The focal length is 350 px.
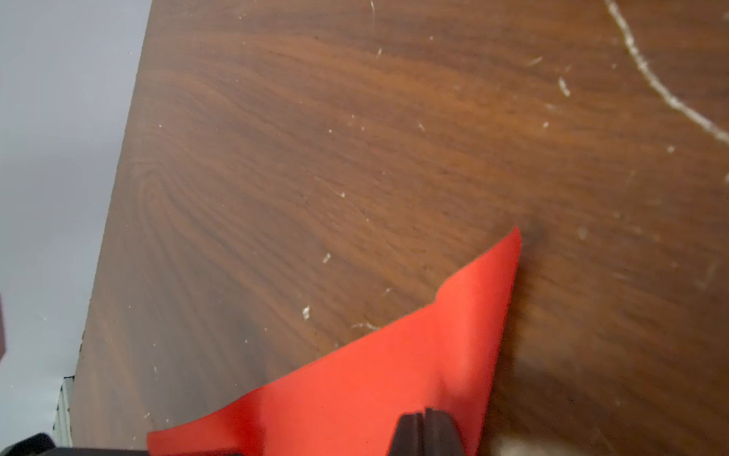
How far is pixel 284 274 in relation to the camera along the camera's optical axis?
167 mm

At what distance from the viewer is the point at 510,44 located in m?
0.10

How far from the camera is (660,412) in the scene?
61 mm

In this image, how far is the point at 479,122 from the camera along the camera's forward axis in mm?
100

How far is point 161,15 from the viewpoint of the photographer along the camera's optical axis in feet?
1.39

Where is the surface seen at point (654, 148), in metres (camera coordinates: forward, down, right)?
(0.067, -0.016, 0.062)

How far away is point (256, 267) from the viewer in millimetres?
187

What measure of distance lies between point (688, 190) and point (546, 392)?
50 millimetres

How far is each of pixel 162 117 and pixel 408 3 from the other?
0.31m

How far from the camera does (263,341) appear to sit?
0.566 ft

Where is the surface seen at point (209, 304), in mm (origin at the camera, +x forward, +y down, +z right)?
(224, 43, -91)

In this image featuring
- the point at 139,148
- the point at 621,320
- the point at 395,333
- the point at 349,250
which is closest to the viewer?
the point at 621,320

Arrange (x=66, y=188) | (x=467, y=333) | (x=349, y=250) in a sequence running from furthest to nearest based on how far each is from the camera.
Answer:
(x=66, y=188) > (x=349, y=250) > (x=467, y=333)

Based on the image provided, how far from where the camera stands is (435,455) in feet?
0.23

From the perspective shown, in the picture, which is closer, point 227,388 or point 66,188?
point 227,388

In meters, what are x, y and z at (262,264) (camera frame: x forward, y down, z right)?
(0.183, 0.017, -0.049)

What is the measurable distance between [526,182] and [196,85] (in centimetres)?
29.0

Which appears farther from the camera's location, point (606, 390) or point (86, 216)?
point (86, 216)

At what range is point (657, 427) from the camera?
2.39 inches

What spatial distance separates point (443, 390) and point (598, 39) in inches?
3.61

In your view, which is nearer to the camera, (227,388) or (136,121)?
(227,388)

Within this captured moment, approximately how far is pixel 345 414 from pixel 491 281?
71mm
